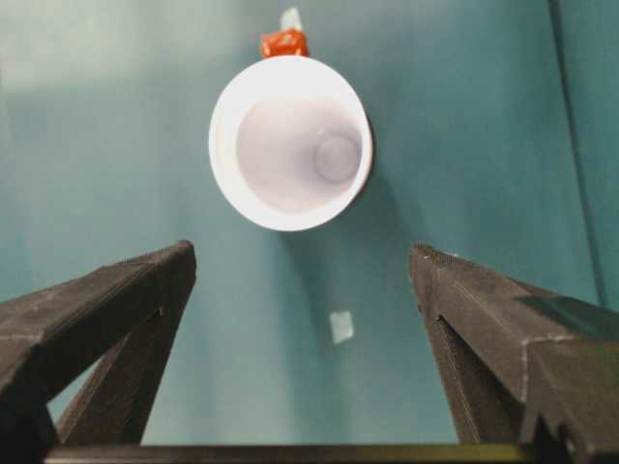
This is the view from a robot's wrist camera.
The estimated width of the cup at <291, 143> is 7.3 cm.
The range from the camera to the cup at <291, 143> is 32.5 cm.
